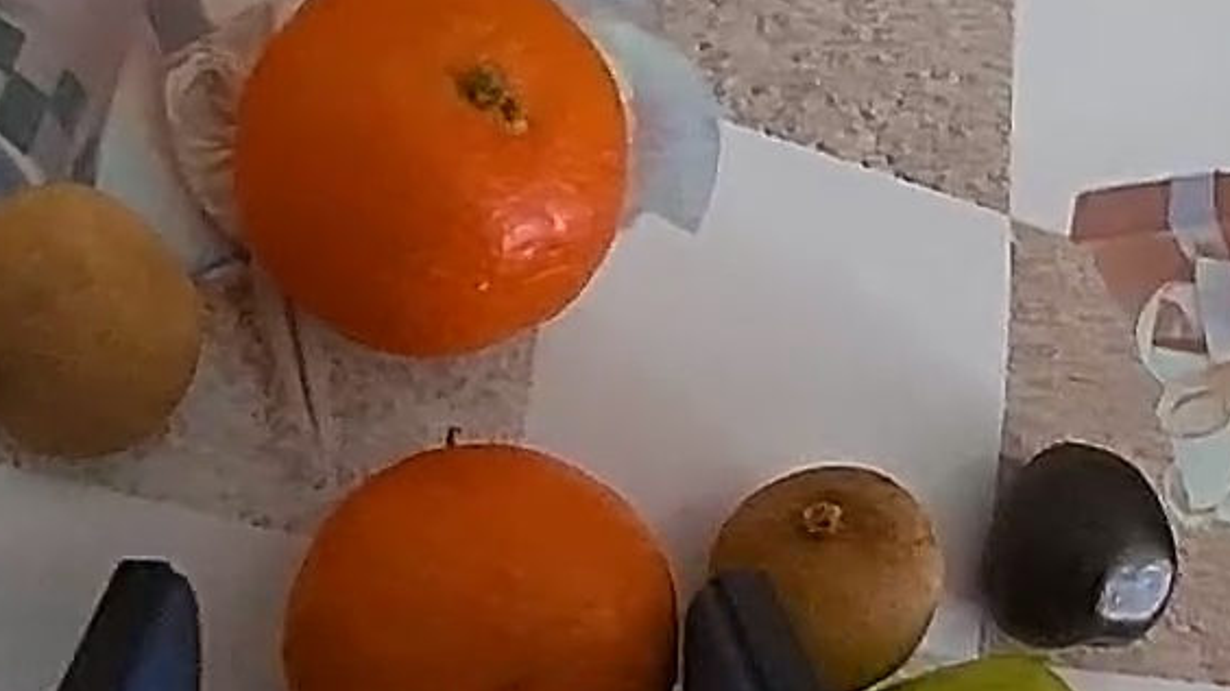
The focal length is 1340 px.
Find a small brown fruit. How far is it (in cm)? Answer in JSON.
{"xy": [73, 317], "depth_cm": 11.8}
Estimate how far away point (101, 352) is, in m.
0.12
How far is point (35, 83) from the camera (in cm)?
14.3
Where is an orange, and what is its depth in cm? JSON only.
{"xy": [485, 611], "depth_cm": 11.0}
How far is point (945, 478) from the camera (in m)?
0.16
